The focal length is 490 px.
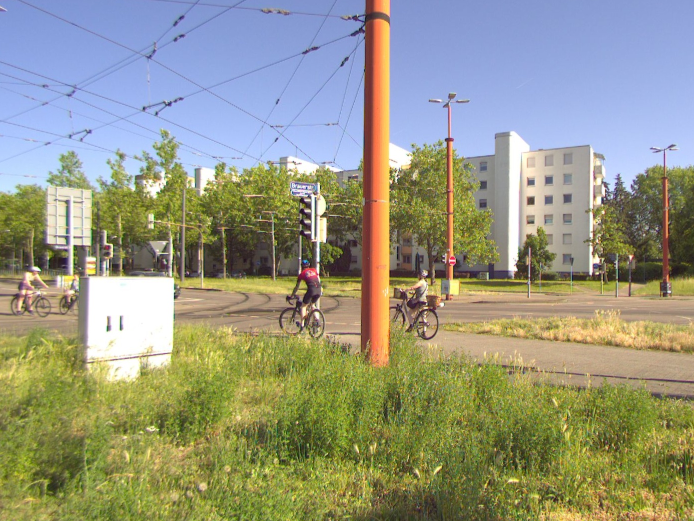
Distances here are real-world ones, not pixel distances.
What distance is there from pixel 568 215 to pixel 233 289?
50.0 m

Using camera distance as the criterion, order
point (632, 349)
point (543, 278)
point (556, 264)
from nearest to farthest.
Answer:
point (632, 349)
point (543, 278)
point (556, 264)

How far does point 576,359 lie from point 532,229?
66664 millimetres

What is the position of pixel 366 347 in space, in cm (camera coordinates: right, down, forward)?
(32, 128, 756)

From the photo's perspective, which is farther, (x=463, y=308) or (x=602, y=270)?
(x=602, y=270)

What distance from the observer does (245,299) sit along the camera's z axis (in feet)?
93.1

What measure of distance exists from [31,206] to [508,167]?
62395 mm

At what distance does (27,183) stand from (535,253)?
6584cm

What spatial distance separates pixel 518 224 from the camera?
7137 centimetres

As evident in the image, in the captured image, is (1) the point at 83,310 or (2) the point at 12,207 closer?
(1) the point at 83,310

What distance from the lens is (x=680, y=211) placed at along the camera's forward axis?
71724 millimetres

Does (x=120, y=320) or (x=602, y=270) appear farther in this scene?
(x=602, y=270)

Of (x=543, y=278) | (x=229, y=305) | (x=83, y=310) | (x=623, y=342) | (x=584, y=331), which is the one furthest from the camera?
(x=543, y=278)

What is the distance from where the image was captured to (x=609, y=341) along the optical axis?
34.0 ft

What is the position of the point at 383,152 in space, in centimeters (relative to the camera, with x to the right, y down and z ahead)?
(59, -161, 768)

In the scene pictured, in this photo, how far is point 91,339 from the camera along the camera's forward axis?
691cm

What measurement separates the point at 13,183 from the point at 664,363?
77.4 metres

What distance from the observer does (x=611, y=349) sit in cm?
912

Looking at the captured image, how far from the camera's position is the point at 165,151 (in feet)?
152

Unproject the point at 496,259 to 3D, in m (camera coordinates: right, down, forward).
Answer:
(21.63, -0.20, 69.06)

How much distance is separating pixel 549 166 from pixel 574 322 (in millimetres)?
63988

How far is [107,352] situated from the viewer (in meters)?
7.03

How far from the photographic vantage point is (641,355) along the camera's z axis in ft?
27.7
